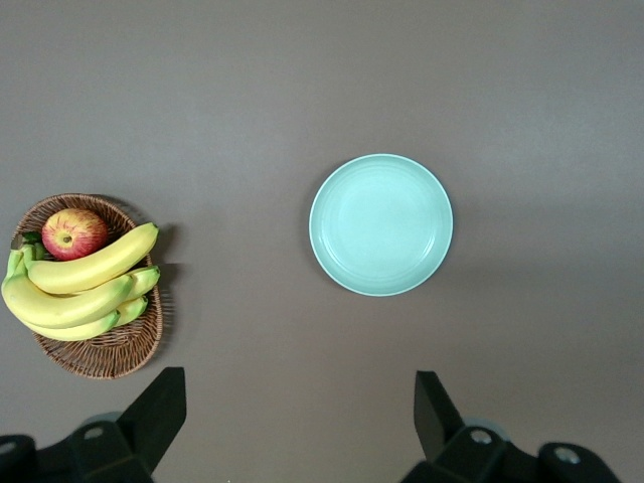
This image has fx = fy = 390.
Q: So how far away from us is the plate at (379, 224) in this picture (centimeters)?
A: 56.1 centimeters
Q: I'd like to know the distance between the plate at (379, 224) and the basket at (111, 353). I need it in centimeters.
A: 45.4 centimeters
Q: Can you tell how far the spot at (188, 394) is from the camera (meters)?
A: 0.622 meters
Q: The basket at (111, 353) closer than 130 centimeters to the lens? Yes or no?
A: yes
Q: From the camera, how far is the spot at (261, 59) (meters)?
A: 0.529 meters
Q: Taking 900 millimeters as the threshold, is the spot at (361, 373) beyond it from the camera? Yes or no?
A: no
